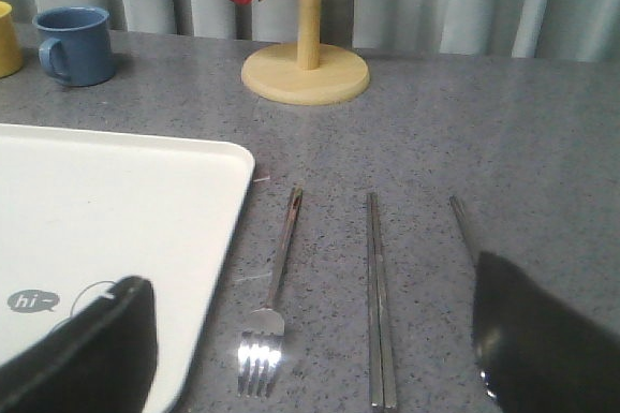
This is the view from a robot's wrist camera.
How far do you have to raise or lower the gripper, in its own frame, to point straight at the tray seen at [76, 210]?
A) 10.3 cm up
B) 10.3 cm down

B

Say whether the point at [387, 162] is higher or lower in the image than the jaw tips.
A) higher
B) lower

A

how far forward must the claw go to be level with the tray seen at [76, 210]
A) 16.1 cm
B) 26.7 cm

B

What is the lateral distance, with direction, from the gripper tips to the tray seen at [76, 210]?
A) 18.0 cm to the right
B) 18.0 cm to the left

B

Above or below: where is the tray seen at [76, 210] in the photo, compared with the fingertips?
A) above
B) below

A

